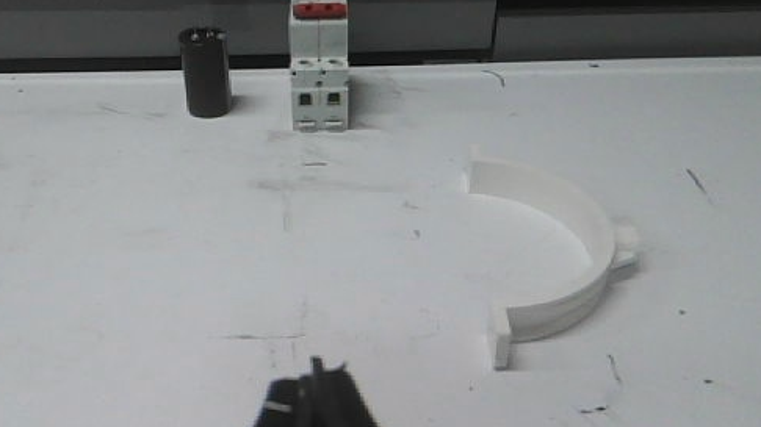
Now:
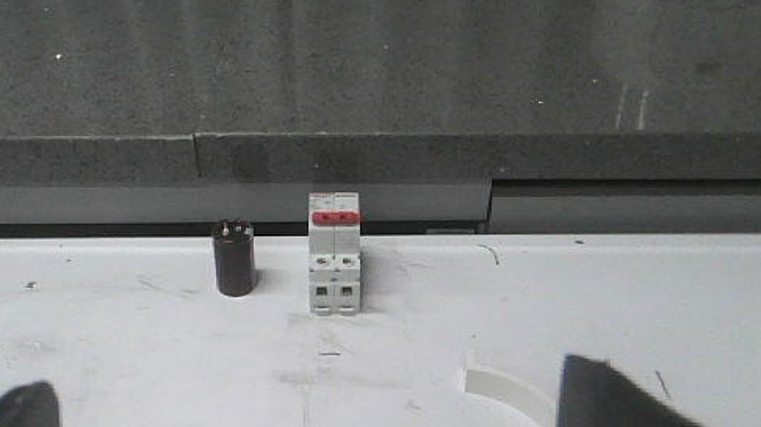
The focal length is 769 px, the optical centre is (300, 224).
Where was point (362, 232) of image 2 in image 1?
[351, 64]
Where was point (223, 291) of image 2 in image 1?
[194, 113]
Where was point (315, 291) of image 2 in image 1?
[298, 101]
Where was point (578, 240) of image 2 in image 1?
[593, 64]
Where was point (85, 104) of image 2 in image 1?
out of view
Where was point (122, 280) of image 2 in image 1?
[81, 106]
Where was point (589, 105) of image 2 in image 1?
out of view
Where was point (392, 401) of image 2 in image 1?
[386, 202]
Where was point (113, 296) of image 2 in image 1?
[70, 119]
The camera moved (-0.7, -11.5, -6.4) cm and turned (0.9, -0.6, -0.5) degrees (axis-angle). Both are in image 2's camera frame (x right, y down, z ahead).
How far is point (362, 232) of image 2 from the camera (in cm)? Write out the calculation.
Match in image 1: (351, 64)
Lens distortion: small
With the camera's turn undone = (351, 64) rotated by (-0.9, 0.6, 0.5) degrees = (360, 77)
Disparity in y = 77 - 232 = -155 px
Pixels from centre = 77 - 224 = -147 px
Depth = (focal length * move down - pixels from centre * move ahead) / disparity = (769 * (-11.5) - (-147) * (-6.4)) / (-155) = (-8843.5 - 940.8) / (-155) = -9784.3 / (-155) = 63.1 cm
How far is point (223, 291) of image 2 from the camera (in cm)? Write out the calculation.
Match in image 1: (194, 113)
Lens distortion: small
With the camera's turn undone = (194, 113) rotated by (-0.9, 0.6, 0.5) degrees = (203, 125)
Disparity in y = 125 - 291 = -166 px
Pixels from centre = 125 - 224 = -99 px
Depth = (focal length * move down - pixels from centre * move ahead) / disparity = (769 * (-11.5) - (-99) * (-6.4)) / (-166) = (-8843.5 - 633.6) / (-166) = -9477.1 / (-166) = 57.1 cm
